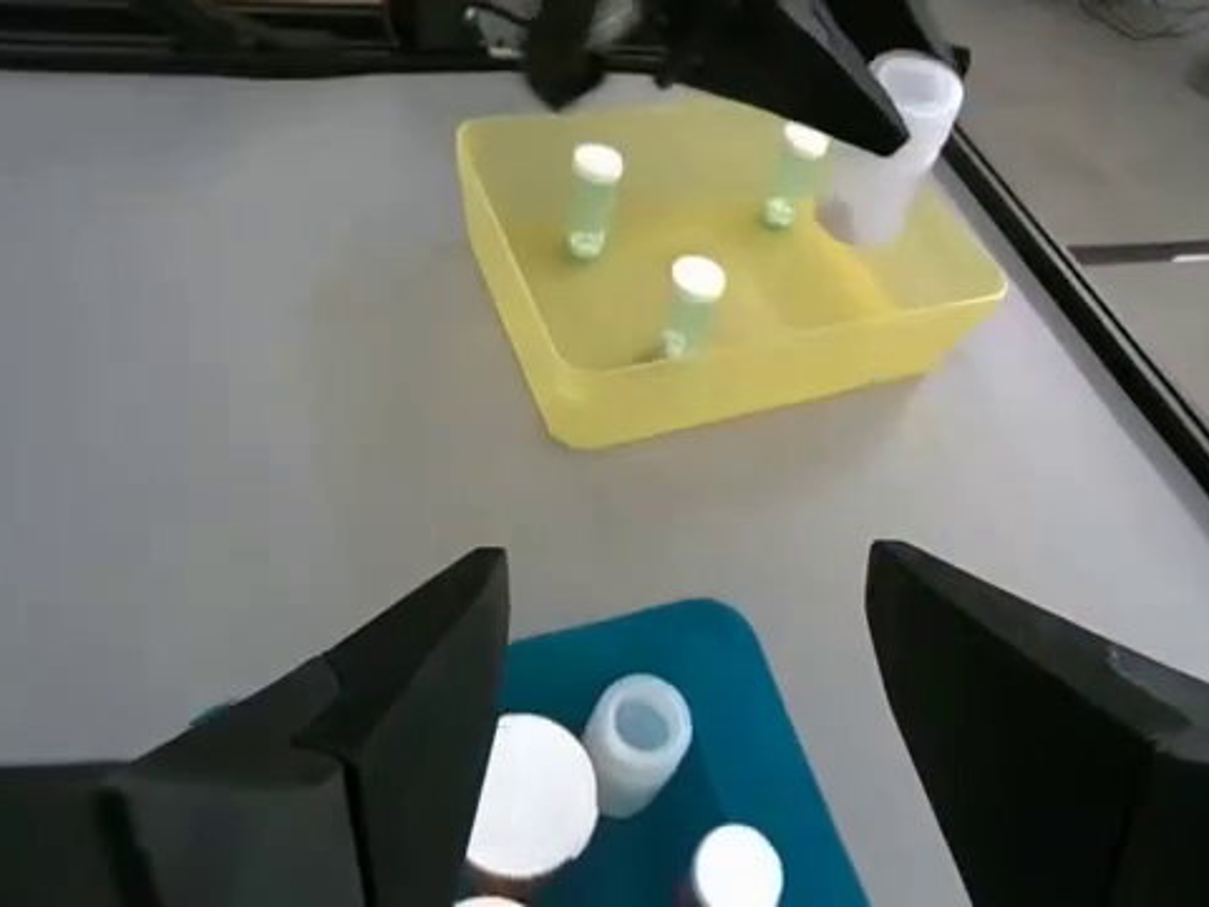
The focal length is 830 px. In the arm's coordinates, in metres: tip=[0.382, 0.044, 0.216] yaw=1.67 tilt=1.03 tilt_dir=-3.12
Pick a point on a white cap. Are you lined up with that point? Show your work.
White cap: pixel (736, 857)
Going straight down, the gripper lands at: (576, 897)
Error right in the image ≈ 0.042 m
Error up in the image ≈ 0.001 m
Image right, in the arm's axes = (cos(yaw), sin(yaw)) = (cos(1.67), sin(1.67)) = (-0.099, 0.995)
Image up, in the arm's axes = (-sin(yaw), cos(yaw)) = (-0.995, -0.099)
Move = error right · image right + error up · image up = 0.042 · (-0.099, 0.995) + 0.001 · (-0.995, -0.099) = (-0.005, 0.042) m
New position = tip + move = (0.382, 0.044) + (-0.005, 0.042) = (0.377, 0.086) m
Length of the move = √((-0.005)² + 0.042²) = 0.042 m
Lined up (within 0.02 m)? 0.042 ≥ 0.02, so no
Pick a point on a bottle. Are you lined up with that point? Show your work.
Bottle: pixel (595, 159)
Going straight down, the gripper lands at: (576, 897)
Error right in the image ≈ -0.010 m (measured in the arm's xy plane; from this camera angle, the point appears right of the landing spot)
Error up in the image ≈ 0.336 m
Image right, in the arm's axes = (cos(yaw), sin(yaw)) = (cos(1.67), sin(1.67)) = (-0.099, 0.995)
Image up, in the arm's axes = (-sin(yaw), cos(yaw)) = (-0.995, -0.099)
Move = error right · image right + error up · image up = -0.010 · (-0.099, 0.995) + 0.336 · (-0.995, -0.099) = (-0.333, -0.043) m
New position = tip + move = (0.382, 0.044) + (-0.333, -0.043) = (0.049, 0.001) m
Length of the move = √((-0.333)² + (-0.043)²) = 0.336 m
Lined up (within 0.02 m)? 0.336 ≥ 0.02, so no
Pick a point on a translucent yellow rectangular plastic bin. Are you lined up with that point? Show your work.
Translucent yellow rectangular plastic bin: pixel (910, 285)
Going straight down, the gripper lands at: (576, 897)
Error right in the image ≈ 0.176 m
Error up in the image ≈ 0.313 m
Image right, in the arm's axes = (cos(yaw), sin(yaw)) = (cos(1.67), sin(1.67)) = (-0.099, 0.995)
Image up, in the arm's axes = (-sin(yaw), cos(yaw)) = (-0.995, -0.099)
Move = error right · image right + error up · image up = 0.176 · (-0.099, 0.995) + 0.313 · (-0.995, -0.099) = (-0.329, 0.144) m
New position = tip + move = (0.382, 0.044) + (-0.329, 0.144) = (0.053, 0.188) m
Length of the move = √((-0.329)² + 0.144²) = 0.359 m
Lined up (within 0.02 m)? 0.359 ≥ 0.02, so no
